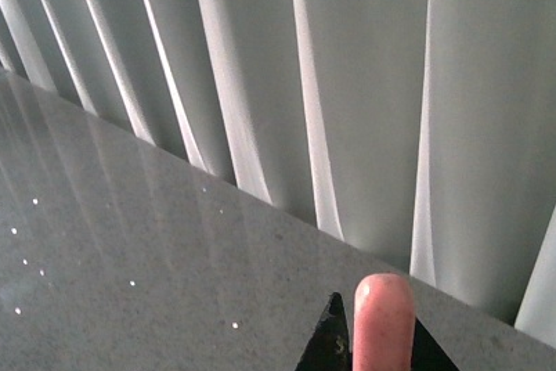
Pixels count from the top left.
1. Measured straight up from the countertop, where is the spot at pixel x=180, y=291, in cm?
0.0
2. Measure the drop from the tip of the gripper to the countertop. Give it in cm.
36.2
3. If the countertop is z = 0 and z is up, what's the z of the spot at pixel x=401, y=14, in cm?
28.2
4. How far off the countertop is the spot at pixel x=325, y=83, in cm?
21.4
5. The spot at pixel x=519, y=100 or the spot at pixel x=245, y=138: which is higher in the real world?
spot at pixel x=519, y=100
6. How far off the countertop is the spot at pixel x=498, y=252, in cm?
7.0
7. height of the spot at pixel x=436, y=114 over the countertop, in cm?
21.9
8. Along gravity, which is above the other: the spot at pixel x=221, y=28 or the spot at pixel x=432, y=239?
spot at pixel x=221, y=28
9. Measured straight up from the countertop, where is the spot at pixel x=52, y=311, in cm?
0.0
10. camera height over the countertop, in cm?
43.8
